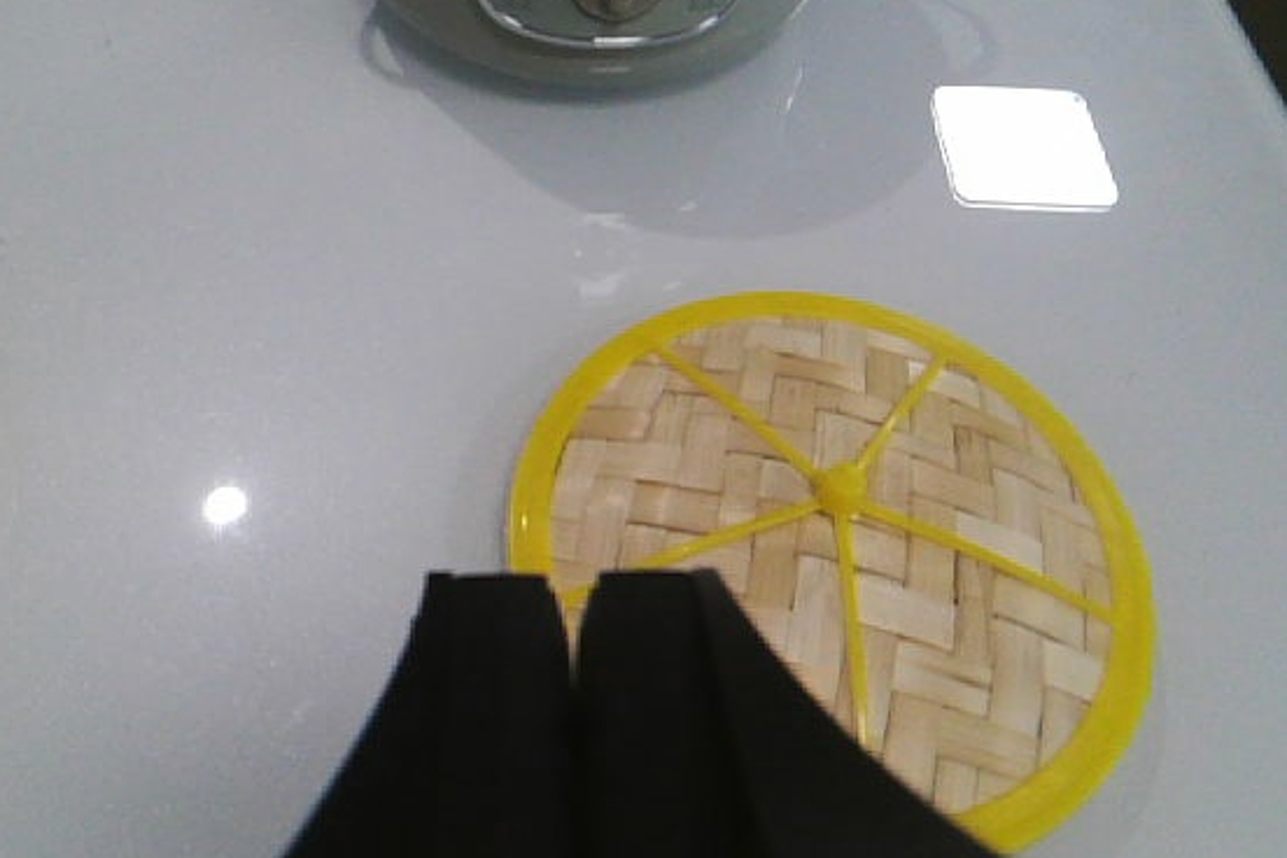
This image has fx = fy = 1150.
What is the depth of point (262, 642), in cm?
38.7
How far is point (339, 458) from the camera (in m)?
0.432
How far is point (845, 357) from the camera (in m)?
0.439
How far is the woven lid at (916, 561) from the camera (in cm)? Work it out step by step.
Real size ≈ 21.7 cm
Opposite edges: (568, 385), (1148, 679)
Size in the image = √((1148 - 568)² + (679 - 385)²) = 650 px
Depth = focal length · real size / size in the image = 1150 · 21.7 / 650 = 38.4 cm
